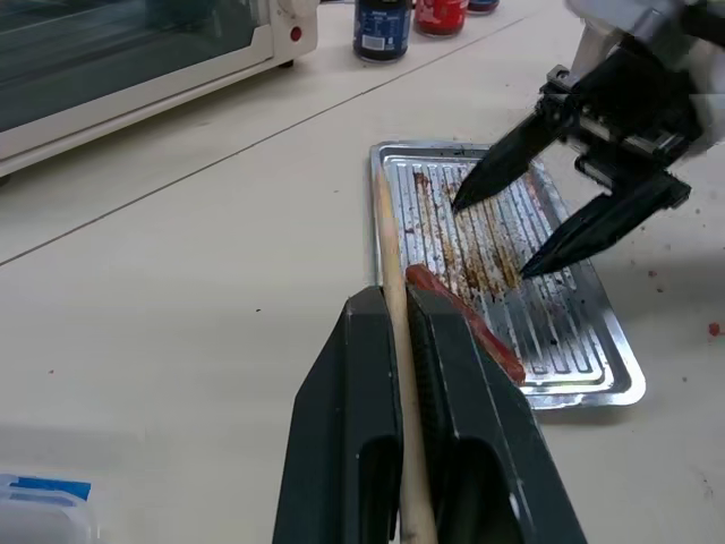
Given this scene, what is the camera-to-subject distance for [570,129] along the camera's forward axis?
0.729 feet

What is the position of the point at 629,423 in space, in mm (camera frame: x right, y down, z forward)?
(128, 72, 208)

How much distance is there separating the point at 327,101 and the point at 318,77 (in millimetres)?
46

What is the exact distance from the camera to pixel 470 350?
7.1 centimetres

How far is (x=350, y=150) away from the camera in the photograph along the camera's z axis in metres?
0.349

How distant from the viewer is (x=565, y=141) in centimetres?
23.2

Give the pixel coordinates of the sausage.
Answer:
(486, 334)

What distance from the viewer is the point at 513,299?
263mm

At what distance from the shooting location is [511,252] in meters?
0.289

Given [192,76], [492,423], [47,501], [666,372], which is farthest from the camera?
[192,76]

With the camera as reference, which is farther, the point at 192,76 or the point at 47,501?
the point at 192,76

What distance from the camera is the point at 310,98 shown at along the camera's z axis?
398 millimetres

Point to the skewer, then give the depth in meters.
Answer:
[390,260], 0.106 meters

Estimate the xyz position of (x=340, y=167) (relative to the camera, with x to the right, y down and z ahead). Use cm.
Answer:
(-1.6, -8.0, 33.5)

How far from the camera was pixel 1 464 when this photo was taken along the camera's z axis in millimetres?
200

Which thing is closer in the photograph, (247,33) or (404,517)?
(404,517)

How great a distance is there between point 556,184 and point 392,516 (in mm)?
324

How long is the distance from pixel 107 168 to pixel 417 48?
0.349 meters

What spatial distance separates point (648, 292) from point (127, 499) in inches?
11.77
